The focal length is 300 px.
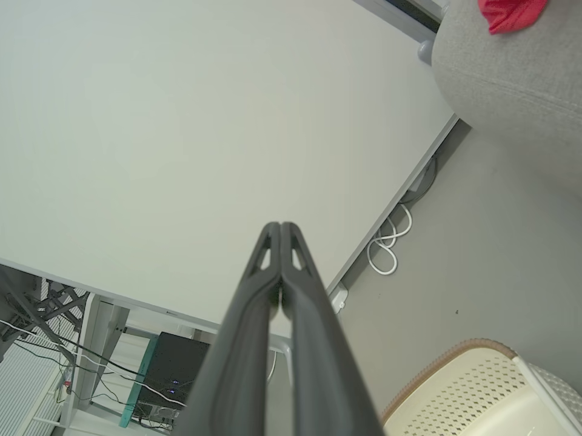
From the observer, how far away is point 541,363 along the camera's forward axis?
440 millimetres

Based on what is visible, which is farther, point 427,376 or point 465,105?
point 427,376

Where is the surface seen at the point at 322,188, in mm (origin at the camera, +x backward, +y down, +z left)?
(-780, -77, -80)

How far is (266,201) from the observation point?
786 mm

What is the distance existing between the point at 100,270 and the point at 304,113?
73.9 centimetres

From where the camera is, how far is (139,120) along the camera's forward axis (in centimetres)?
65.7

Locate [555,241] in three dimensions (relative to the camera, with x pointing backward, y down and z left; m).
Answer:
(-0.489, 0.039, -0.438)

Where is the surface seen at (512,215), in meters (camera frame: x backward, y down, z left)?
(-0.575, -0.004, -0.428)

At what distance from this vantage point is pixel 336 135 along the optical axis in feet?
2.330

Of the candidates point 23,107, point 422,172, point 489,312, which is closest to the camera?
point 489,312

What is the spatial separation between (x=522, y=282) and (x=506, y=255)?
0.199 ft

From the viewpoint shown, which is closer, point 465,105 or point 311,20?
point 465,105

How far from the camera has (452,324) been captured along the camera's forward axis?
606 mm

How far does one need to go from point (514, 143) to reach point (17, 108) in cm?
90.7

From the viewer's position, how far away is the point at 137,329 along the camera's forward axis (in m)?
2.365

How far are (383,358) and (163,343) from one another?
191.2cm

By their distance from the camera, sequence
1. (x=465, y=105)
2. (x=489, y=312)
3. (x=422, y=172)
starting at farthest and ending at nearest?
1. (x=422, y=172)
2. (x=489, y=312)
3. (x=465, y=105)

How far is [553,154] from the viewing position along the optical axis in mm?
238

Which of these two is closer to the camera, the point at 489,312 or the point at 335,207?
the point at 489,312

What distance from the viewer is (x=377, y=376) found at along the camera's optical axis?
735mm

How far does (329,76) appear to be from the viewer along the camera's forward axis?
643 millimetres

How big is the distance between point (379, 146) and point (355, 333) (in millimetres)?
540

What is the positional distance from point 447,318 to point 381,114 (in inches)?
18.58
